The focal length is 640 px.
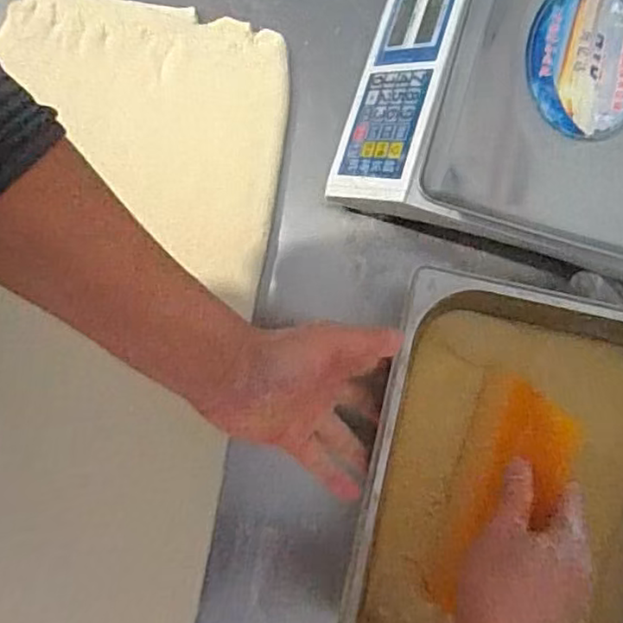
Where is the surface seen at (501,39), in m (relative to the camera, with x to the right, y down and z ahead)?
(0.165, -0.236, 0.506)

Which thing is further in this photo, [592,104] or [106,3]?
[106,3]

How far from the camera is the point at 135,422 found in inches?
30.57

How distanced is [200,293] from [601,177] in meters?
0.326

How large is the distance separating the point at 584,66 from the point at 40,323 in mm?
630

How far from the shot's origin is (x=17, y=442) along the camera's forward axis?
0.744m

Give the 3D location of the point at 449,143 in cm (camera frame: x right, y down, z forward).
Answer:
(11.6, -14.0, 50.6)

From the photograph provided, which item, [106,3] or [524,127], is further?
[106,3]

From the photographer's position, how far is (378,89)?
1.898 ft

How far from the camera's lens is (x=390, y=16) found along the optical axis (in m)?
0.598

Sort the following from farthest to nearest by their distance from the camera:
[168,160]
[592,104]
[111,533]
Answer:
[111,533] → [168,160] → [592,104]

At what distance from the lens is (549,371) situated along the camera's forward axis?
579mm

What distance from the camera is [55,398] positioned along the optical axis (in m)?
0.764

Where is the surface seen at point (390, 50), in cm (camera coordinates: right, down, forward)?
(7.7, -25.4, 57.9)

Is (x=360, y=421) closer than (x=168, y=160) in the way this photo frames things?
Yes

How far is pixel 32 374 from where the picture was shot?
2.492 feet

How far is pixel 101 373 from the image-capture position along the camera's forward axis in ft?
2.558

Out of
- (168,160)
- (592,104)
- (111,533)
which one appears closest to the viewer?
(592,104)

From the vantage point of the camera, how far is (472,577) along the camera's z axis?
0.426 m

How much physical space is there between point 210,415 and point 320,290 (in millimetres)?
189

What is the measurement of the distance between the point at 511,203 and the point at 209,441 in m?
0.463

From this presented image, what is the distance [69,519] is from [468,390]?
17.16 inches

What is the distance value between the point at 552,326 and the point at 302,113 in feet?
1.038
